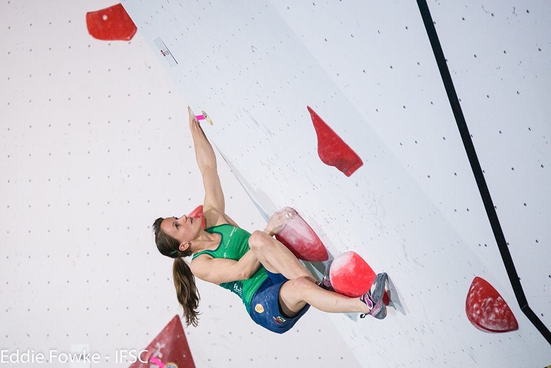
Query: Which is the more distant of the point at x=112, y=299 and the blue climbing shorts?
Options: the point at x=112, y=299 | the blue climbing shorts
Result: the point at x=112, y=299
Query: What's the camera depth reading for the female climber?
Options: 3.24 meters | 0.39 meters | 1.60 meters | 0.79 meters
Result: 3.24 meters
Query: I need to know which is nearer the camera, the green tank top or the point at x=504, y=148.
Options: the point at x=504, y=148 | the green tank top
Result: the point at x=504, y=148
